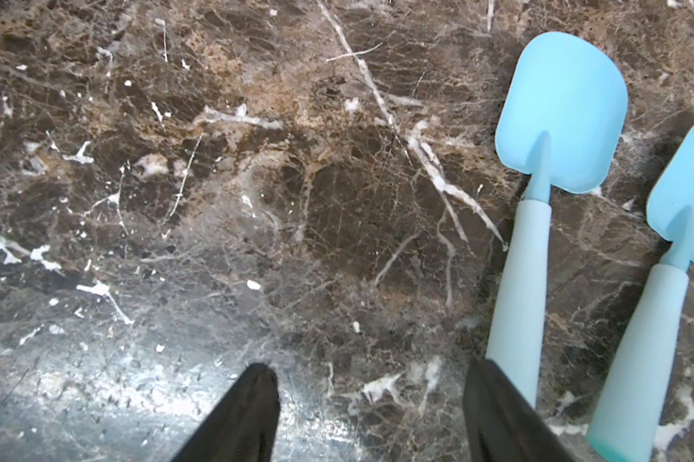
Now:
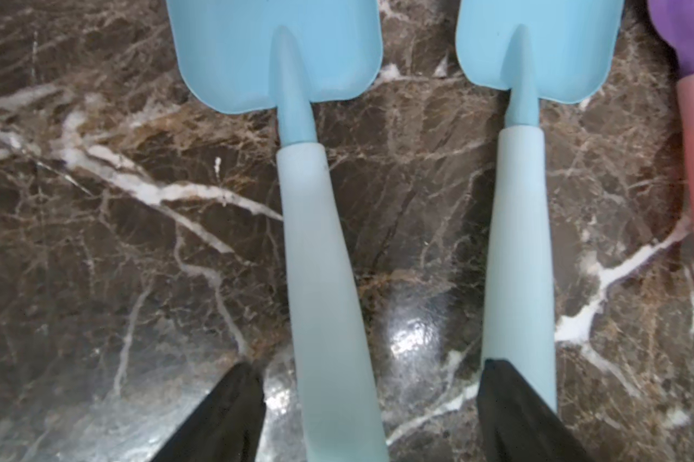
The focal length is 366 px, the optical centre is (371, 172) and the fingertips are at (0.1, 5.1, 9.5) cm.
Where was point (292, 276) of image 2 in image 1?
[507, 277]
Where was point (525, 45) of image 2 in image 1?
[689, 219]
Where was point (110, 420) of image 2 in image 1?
[365, 296]
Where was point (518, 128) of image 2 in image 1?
[673, 268]
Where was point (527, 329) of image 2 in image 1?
[637, 411]
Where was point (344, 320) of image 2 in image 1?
[534, 322]
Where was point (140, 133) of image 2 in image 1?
[449, 149]
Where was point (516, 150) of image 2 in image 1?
[668, 281]
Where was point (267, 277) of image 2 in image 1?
[479, 269]
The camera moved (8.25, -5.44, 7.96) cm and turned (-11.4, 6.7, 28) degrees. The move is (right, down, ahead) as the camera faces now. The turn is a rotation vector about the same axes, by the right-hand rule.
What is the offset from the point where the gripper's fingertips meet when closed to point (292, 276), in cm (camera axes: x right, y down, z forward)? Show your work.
Same point in image 1: (507, 277)
Lens distortion: small
Without the rotation = (507, 277) rotated by (11.4, -6.7, -28) degrees = (474, 141)
Disparity in x = 474 - 292 = 182 px
Pixels from centre = 474 - 371 = 103 px
Depth = (focal length * move right - pixels from centre * move ahead) / disparity = (366 * 8.25 - 103 * 7.96) / 182 = (3019.5 - 819.88) / 182 = 2199.62 / 182 = 12.1 cm
Right of the camera ~ -2.6 cm
Down from the camera ~ 3.2 cm
From the fingertips = (right, down, depth) - fingertips = (-2.6, 3.2, 12.1) - (0.1, 5.1, 9.5) = (-2.7, -1.9, 2.6) cm
Between the fingers? no
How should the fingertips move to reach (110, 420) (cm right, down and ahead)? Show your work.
Same point in image 1: (365, 296)
Lens distortion: small
Without the rotation = (365, 296) rotated by (11.4, -6.7, -28) degrees = (364, 221)
Disparity in x = 364 - 110 = 254 px
Pixels from centre = 364 - 371 = -7 px
Depth = (focal length * move right - pixels from centre * move ahead) / disparity = (366 * 8.25 - (-7) * 7.96) / 254 = (3019.5 - (-55.72)) / 254 = 3075.22 / 254 = 12.1 cm
Right of the camera ~ -8.7 cm
Down from the camera ~ 7.7 cm
From the fingertips = (right, down, depth) - fingertips = (-8.7, 7.7, 12.1) - (0.1, 5.1, 9.5) = (-8.8, 2.6, 2.6) cm
Between the fingers? no
